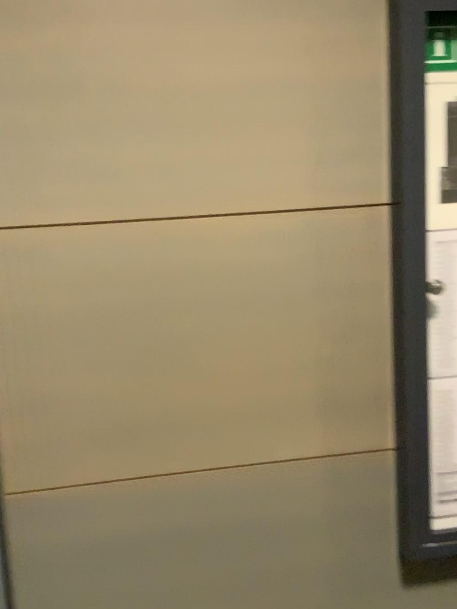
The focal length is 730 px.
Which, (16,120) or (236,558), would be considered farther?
(236,558)

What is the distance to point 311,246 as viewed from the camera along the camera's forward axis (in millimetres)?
1427

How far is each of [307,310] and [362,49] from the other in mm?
506

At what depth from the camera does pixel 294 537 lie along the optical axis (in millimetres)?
1504

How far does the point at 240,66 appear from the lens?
135cm

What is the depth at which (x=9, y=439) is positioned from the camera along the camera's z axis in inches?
54.0

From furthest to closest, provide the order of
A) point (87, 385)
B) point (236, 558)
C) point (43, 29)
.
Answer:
point (236, 558) → point (87, 385) → point (43, 29)

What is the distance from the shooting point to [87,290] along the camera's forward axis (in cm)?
136

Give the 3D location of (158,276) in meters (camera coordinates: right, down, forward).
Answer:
(-0.13, -0.05, 1.39)

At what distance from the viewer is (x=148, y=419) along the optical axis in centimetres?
142

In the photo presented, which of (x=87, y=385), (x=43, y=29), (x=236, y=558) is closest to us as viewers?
(x=43, y=29)

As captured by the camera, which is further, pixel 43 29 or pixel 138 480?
pixel 138 480

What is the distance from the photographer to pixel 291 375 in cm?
146

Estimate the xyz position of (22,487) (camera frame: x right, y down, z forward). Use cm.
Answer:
(-39, 35, 138)

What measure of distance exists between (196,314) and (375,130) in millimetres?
495

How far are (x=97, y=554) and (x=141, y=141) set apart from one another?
807 millimetres

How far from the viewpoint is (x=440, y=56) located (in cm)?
141

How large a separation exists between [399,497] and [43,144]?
98 centimetres

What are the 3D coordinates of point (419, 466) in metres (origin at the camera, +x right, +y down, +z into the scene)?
(0.38, 0.33, 1.47)

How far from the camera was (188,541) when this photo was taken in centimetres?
147

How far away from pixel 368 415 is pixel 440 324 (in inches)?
9.3

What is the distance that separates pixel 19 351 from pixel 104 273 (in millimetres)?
216

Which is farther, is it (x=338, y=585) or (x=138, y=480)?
(x=338, y=585)
